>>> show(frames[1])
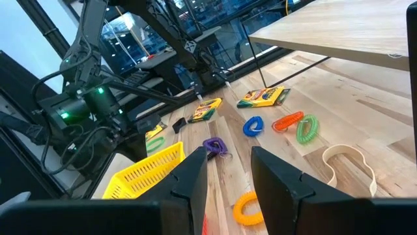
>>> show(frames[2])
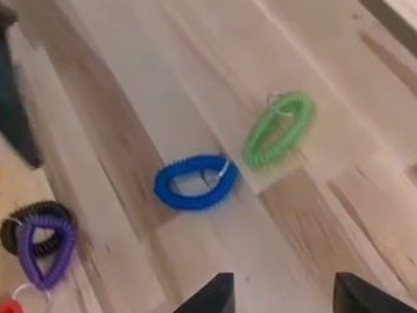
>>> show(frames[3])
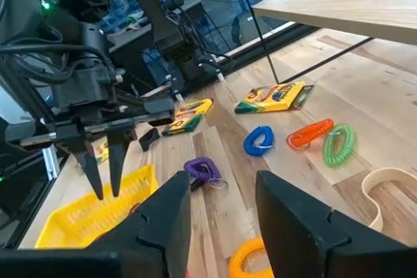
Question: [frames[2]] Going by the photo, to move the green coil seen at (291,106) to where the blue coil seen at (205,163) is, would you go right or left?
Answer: left

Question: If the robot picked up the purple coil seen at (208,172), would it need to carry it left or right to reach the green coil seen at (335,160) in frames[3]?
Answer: right

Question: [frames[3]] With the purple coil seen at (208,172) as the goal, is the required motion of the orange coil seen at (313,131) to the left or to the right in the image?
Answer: left

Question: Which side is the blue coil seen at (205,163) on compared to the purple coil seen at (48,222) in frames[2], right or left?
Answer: right

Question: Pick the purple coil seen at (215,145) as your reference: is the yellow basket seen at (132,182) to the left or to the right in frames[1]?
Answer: left

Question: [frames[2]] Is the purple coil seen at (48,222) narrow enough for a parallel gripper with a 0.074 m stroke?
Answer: yes

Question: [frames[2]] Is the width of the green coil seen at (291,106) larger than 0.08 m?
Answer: no

